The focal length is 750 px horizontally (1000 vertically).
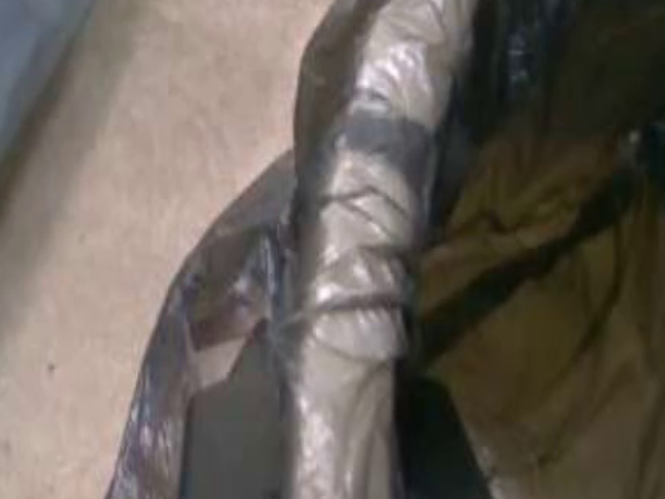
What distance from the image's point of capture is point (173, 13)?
3.071 ft

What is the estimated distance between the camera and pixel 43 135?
805 mm

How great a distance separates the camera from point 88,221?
2.406ft

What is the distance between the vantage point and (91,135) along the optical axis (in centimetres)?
80.3

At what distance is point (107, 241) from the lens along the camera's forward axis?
0.719 metres

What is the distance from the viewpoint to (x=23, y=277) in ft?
2.298

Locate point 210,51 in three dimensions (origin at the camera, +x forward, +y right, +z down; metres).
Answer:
(0.891, -0.146, -0.172)

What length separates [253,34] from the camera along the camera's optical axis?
91.1 cm

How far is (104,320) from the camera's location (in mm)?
668

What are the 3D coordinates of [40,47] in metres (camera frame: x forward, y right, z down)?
(0.705, -0.280, -0.145)

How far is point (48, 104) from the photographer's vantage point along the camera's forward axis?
837 mm

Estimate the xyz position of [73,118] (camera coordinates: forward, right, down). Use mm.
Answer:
(820, -290, -109)
